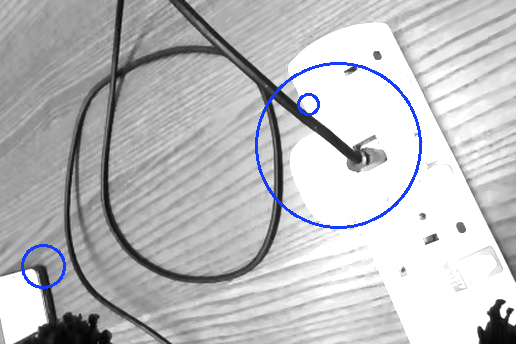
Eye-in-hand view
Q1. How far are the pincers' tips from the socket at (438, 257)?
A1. 0.15 m

